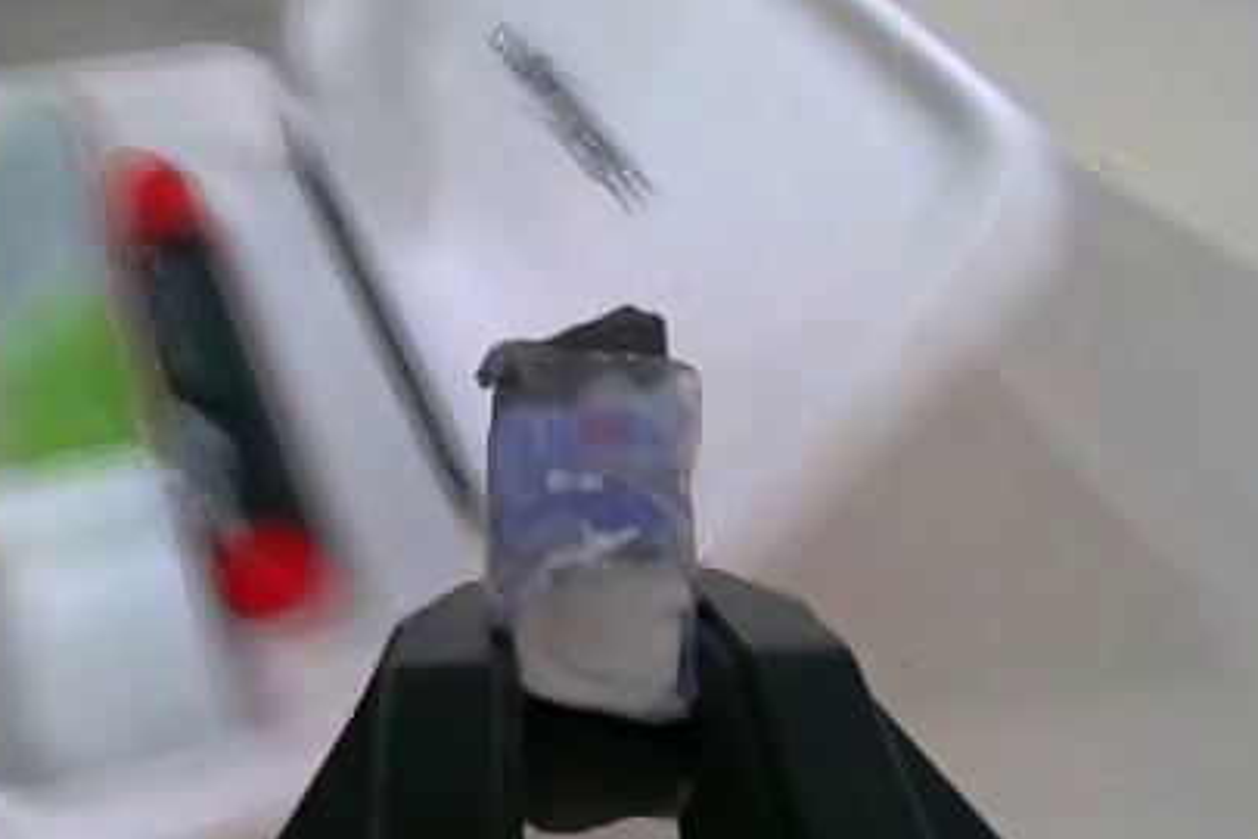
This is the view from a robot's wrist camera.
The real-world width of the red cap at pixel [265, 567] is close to 17 mm.
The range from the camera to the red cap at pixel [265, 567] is 198 mm.
